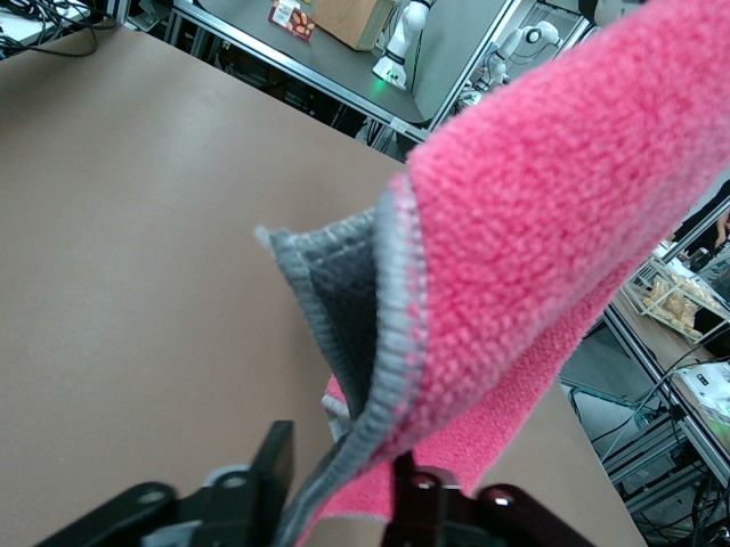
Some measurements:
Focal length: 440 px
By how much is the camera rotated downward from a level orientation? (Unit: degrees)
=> approximately 31 deg
